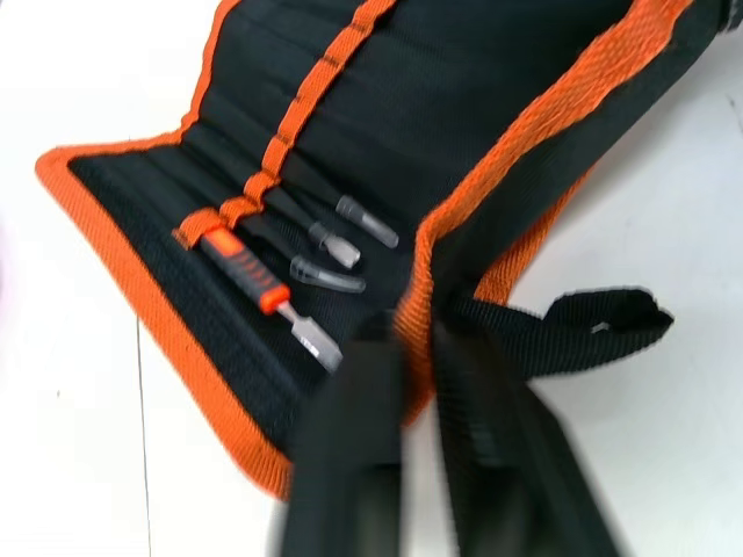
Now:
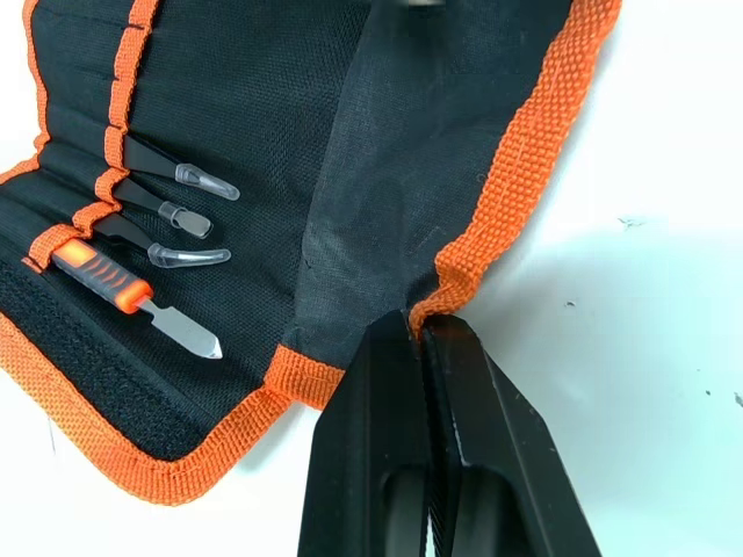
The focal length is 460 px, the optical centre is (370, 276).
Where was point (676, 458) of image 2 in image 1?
out of view
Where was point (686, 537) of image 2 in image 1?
out of view
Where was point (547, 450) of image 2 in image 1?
on the gripper
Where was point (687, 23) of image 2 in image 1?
out of view
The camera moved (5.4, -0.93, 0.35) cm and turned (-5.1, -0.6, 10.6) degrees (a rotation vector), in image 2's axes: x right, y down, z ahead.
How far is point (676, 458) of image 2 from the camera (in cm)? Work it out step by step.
In image 1: out of view, so can't triangulate
Depth by eye ≈ 7.7 cm
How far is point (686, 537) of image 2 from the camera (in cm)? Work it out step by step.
In image 1: out of view, so can't triangulate
Depth by eye ≈ 7.6 cm
